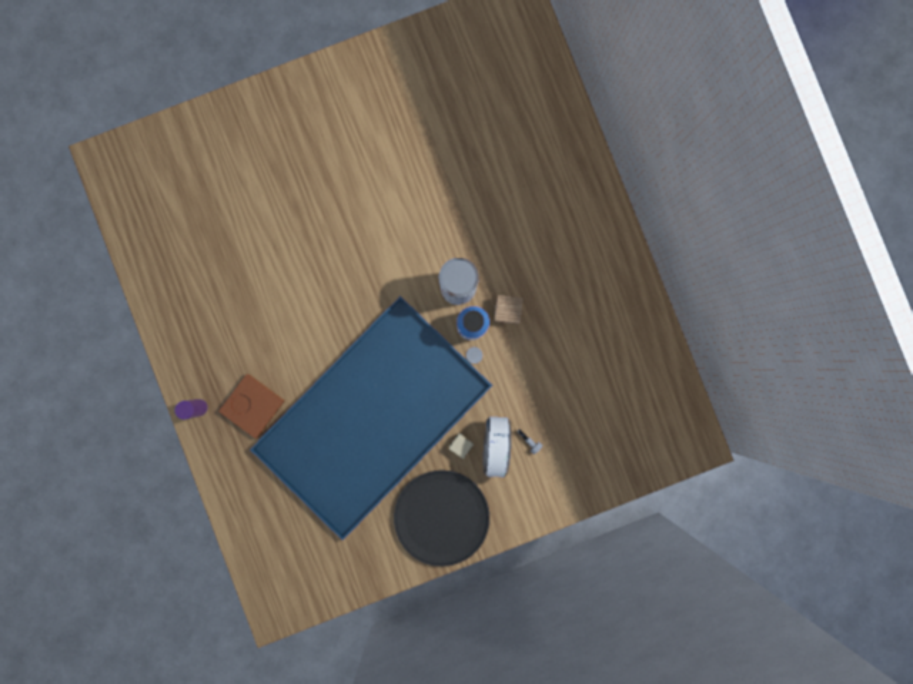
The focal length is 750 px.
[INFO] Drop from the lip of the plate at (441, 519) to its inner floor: 0.008 m
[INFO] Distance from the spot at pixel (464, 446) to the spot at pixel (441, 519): 0.118 m
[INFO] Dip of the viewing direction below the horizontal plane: 88 degrees
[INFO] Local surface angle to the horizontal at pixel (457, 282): 0 degrees
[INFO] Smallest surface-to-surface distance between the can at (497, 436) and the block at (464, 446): 0.015 m
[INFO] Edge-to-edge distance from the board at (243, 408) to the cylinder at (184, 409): 0.020 m
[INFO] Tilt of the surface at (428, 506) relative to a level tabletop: 0 degrees
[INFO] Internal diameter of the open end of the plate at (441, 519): 0.137 m
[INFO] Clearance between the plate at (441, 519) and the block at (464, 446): 0.023 m
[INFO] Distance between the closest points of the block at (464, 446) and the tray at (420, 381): 0.013 m
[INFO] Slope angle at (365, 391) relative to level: 0 degrees
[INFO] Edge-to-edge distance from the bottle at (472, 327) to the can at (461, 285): 0.011 m
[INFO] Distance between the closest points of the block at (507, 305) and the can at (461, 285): 0.033 m
